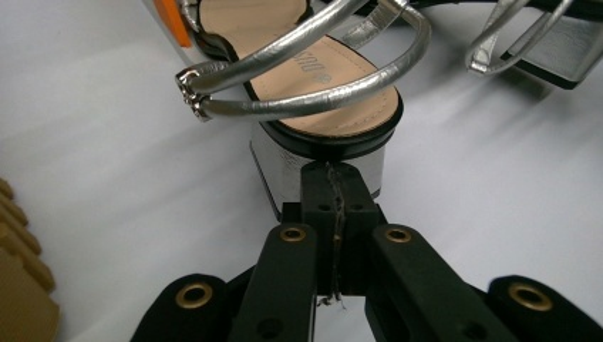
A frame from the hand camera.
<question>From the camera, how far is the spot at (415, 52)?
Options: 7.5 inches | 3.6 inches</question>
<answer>3.6 inches</answer>
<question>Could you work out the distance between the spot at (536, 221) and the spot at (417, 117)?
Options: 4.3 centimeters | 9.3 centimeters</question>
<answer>9.3 centimeters</answer>
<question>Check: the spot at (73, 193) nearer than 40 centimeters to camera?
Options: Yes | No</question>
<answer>Yes</answer>
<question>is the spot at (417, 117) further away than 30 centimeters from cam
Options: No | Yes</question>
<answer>No</answer>
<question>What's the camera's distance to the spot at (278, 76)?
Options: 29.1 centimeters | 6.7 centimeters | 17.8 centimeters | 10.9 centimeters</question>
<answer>10.9 centimeters</answer>
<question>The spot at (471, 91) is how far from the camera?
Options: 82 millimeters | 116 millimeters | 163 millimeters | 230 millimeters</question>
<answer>230 millimeters</answer>
